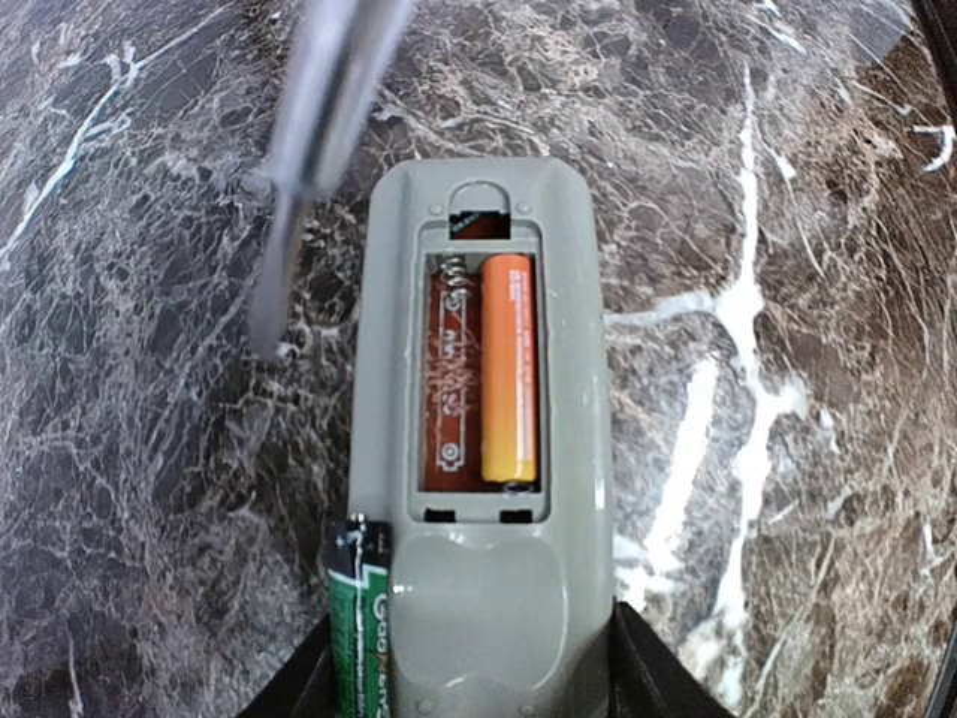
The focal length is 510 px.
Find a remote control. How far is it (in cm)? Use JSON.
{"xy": [486, 599], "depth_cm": 7.8}
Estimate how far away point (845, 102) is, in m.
0.143
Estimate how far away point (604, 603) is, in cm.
8.0
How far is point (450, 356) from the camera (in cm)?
9.5
